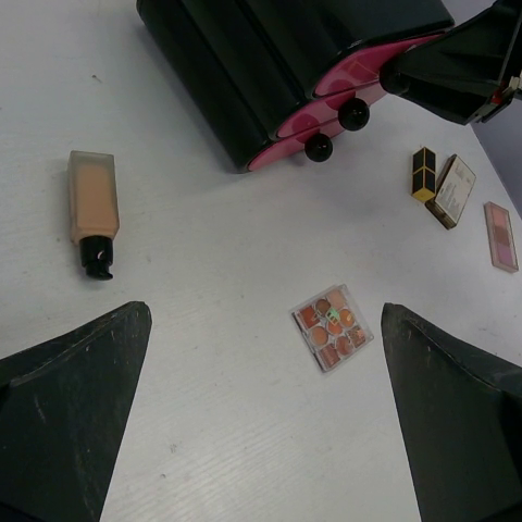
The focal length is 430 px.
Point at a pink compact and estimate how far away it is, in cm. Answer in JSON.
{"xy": [501, 235], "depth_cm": 64.0}
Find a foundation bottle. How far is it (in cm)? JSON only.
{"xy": [92, 208], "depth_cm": 31.8}
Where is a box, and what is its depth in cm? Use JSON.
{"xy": [287, 65], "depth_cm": 32.2}
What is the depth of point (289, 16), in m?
0.302
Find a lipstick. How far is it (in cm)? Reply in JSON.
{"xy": [423, 175], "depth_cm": 56.4}
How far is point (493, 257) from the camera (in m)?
0.616
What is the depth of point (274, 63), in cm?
33.6
